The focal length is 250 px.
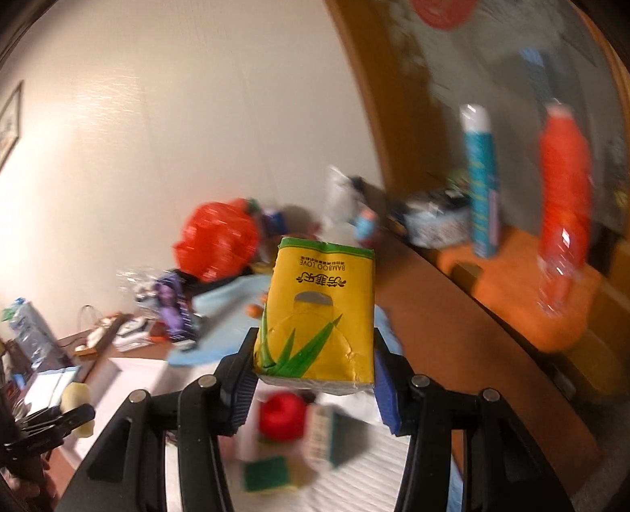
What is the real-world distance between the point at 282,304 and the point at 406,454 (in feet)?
0.833

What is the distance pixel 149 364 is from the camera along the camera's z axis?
42.0 centimetres

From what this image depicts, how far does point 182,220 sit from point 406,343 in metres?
0.861

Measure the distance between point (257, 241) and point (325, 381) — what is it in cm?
60.8

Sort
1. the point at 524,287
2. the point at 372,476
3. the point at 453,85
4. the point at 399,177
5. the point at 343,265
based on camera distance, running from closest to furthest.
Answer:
the point at 343,265 < the point at 372,476 < the point at 524,287 < the point at 453,85 < the point at 399,177

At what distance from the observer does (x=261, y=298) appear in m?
0.628

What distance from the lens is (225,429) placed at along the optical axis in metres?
0.059

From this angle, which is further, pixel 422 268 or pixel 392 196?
pixel 392 196

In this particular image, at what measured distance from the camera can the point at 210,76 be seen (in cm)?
67.0

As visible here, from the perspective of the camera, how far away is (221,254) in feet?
2.178

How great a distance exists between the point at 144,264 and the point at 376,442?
1.054 metres

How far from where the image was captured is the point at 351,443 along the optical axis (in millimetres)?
236

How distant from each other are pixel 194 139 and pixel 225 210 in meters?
0.352

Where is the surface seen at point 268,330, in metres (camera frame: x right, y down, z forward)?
(-0.020, 0.031, 0.101)

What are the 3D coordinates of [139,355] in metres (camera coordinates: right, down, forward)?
(-0.469, 0.257, 0.501)

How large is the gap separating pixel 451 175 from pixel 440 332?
25.32 inches

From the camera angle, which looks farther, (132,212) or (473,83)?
(132,212)

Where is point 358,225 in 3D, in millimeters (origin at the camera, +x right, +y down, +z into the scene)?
(100, -70, 564)

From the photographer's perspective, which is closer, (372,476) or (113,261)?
(372,476)

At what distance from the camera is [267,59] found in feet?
2.226

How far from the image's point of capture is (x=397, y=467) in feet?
0.622

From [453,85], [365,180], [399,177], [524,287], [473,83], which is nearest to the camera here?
[524,287]

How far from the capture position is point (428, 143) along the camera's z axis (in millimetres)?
758
